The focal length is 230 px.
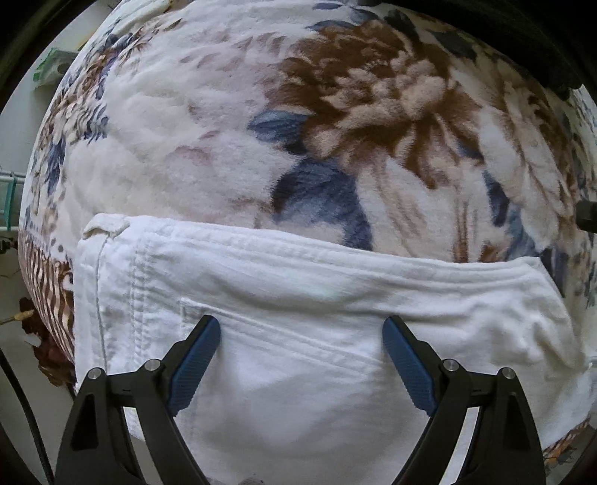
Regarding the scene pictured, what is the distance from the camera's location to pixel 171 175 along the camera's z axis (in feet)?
0.481

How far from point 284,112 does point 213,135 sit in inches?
2.10

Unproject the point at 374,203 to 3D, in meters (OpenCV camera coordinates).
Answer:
(0.044, -0.029, 0.128)

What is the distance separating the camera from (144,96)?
0.150m

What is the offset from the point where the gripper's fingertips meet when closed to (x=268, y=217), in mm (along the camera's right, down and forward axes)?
(-19, -56, 7)

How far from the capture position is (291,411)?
0.368ft

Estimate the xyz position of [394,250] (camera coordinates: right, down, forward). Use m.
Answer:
(0.055, -0.001, 0.126)

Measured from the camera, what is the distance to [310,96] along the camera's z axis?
13.2 cm

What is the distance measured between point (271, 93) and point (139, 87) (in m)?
0.166

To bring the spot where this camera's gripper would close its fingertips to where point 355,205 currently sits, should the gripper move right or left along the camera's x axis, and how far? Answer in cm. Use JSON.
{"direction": "right", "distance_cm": 3.3}

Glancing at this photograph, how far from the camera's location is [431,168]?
4.80 inches

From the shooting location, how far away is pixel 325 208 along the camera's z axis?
133 mm

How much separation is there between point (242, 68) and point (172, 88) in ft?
0.234

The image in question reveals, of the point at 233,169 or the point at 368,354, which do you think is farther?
the point at 233,169

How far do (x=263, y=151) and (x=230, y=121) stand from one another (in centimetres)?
3.8

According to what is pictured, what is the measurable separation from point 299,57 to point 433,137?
11.5 centimetres

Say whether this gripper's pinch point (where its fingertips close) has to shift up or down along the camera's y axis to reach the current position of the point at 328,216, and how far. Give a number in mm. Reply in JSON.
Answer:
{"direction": "up", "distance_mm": 56}

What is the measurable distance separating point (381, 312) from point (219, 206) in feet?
0.386

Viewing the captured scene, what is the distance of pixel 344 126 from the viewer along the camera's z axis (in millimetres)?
129

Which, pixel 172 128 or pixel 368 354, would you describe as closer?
pixel 368 354

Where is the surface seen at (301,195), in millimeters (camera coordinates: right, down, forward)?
(1, -34, 135)

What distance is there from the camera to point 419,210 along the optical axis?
0.124 m

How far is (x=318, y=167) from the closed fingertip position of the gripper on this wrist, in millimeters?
87

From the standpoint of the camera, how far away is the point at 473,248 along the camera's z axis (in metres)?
0.117
